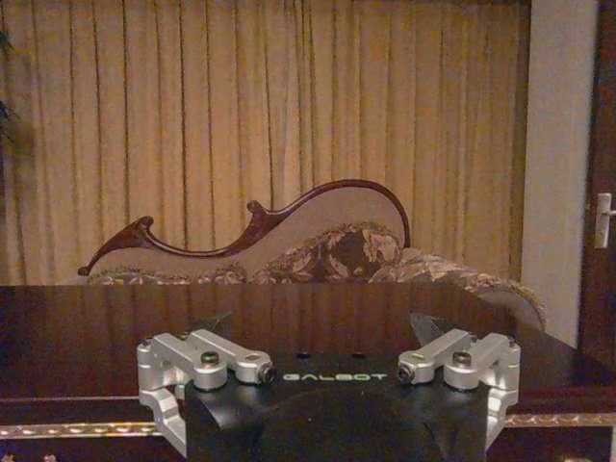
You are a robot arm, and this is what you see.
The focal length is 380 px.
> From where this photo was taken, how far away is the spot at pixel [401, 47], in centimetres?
~242.4 centimetres
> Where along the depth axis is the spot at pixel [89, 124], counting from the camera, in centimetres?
~235.1 centimetres
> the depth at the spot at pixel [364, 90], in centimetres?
~243.3 centimetres
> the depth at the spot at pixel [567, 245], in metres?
~1.799 metres
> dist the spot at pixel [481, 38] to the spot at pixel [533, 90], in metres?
~0.657 metres
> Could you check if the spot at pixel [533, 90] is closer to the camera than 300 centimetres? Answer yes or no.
yes
